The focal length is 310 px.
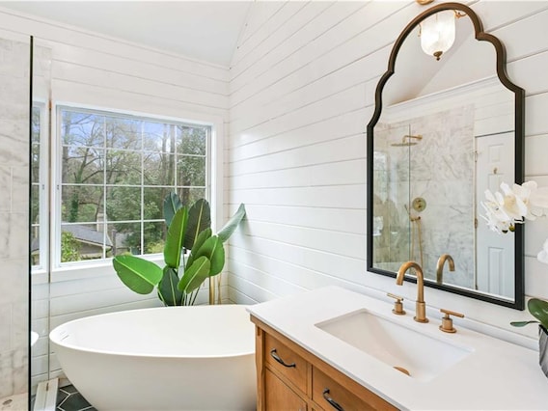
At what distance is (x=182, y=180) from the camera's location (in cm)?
295

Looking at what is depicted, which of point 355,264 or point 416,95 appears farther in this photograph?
point 355,264

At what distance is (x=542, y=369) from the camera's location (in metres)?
0.84

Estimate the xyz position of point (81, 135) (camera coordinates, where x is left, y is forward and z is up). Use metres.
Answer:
(1.59, 2.52, 0.58)

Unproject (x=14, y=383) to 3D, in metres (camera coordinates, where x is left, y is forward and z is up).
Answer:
(1.80, 2.11, -1.24)

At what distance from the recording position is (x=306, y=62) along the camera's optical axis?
199cm

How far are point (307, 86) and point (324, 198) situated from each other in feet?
2.42

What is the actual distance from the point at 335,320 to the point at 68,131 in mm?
2485

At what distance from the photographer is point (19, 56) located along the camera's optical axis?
2115mm

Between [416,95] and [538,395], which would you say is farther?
[416,95]

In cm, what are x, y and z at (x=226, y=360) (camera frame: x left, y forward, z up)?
(25, 163, -82)

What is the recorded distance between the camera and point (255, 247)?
102 inches

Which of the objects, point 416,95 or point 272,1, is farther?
point 272,1

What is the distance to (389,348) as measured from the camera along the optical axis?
1.25 m

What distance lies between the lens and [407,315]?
129cm

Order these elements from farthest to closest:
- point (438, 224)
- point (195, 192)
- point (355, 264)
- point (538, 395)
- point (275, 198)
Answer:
point (195, 192) → point (275, 198) → point (355, 264) → point (438, 224) → point (538, 395)

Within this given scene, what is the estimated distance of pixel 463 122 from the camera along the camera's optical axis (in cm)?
119

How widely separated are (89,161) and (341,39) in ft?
7.07

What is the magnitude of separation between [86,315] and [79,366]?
79 centimetres

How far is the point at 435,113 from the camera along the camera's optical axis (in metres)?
1.29

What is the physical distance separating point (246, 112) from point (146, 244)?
1491mm

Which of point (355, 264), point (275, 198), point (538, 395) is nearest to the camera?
point (538, 395)

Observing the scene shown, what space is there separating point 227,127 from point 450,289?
7.90 feet
